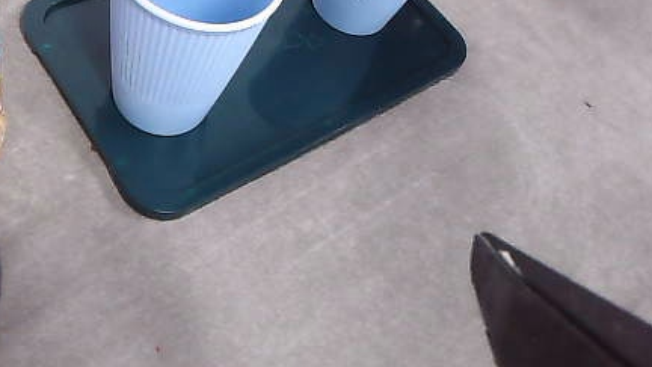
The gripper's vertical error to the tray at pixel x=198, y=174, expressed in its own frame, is 0.102 m down.
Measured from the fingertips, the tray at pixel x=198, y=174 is 0.253 m away.
